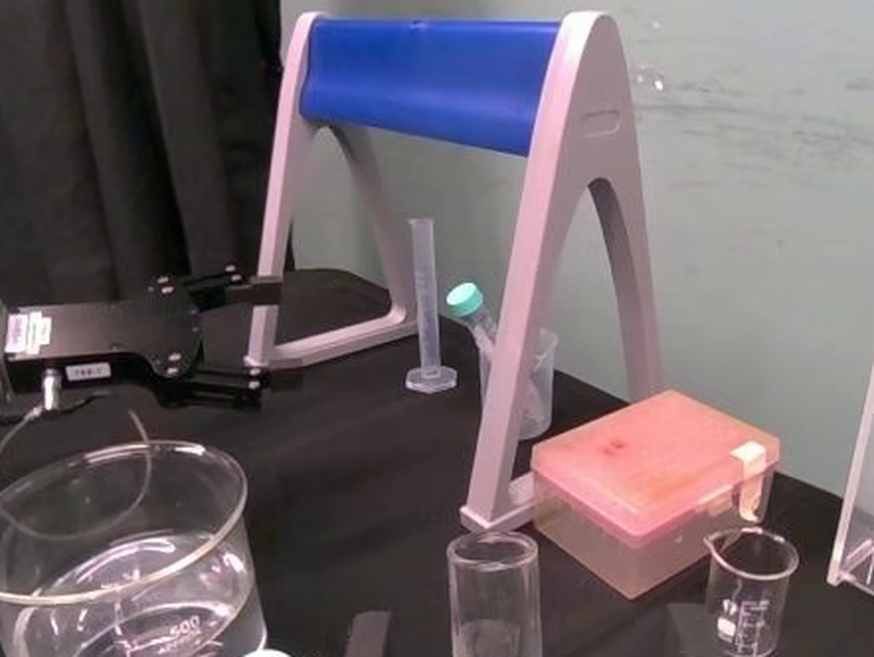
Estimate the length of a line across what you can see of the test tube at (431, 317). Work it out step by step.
Actual size ≈ 13.6 cm
Endpoints: (431, 218), (431, 392)
Size in the image = 392 − 218 = 174 px
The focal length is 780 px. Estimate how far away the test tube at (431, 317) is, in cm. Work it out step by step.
Distance from the camera = focal length × actual size / size in the image = 780 × 13.6 / 174 = 61.0 cm
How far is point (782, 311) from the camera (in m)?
0.765
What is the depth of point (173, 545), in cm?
31.8
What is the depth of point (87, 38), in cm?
94.5
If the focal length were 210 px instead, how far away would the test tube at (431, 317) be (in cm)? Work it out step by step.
Distance from the camera = focal length × actual size / size in the image = 210 × 13.6 / 174 = 16.4 cm
